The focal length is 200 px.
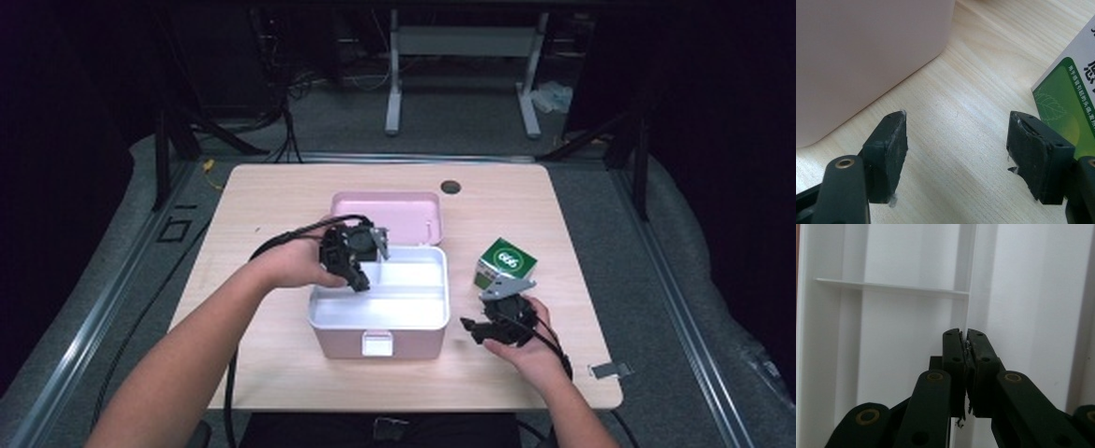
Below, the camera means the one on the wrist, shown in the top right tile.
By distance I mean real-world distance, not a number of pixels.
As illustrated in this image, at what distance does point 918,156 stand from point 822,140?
0.211 ft

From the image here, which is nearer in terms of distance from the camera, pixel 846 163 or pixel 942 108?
pixel 846 163

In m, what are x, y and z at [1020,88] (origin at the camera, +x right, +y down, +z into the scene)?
(0.061, -0.019, 0.166)

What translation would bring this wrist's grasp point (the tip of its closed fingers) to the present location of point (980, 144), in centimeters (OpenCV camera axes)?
(1.9, 1.6, 2.9)

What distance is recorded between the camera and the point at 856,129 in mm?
136

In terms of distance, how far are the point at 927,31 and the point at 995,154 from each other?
95 millimetres

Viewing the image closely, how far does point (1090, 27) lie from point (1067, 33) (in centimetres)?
10.9

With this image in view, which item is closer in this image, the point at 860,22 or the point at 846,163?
the point at 846,163

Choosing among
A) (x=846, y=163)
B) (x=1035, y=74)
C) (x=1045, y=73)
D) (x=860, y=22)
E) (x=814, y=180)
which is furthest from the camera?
(x=1035, y=74)

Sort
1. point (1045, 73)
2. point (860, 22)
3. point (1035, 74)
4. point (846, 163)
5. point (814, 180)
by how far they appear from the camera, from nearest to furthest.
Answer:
point (846, 163), point (860, 22), point (814, 180), point (1045, 73), point (1035, 74)

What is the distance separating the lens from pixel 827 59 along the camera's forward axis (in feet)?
0.305

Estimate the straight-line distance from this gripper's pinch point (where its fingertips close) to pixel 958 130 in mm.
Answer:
33

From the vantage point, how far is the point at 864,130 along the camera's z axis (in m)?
0.137

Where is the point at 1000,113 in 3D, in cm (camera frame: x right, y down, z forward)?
(4.1, 0.1, 15.4)

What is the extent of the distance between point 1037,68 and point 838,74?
0.156 metres

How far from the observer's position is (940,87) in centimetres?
15.9

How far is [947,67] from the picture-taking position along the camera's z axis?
168 mm

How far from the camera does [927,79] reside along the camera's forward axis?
16.0 centimetres

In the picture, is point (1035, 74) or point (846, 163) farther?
point (1035, 74)

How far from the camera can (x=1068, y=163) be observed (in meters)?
0.070

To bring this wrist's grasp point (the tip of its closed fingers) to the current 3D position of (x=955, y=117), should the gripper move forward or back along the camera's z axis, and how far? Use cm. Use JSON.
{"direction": "forward", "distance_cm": 3.6}

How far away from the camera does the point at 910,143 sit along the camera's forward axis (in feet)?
0.447

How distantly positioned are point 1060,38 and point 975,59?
0.303 feet

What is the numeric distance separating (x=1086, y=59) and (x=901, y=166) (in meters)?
0.113

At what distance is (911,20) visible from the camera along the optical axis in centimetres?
11.7

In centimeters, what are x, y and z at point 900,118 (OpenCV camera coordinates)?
(-2.0, 0.3, 9.0)

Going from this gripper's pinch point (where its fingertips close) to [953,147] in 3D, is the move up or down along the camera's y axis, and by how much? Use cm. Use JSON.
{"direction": "down", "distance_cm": 1.8}
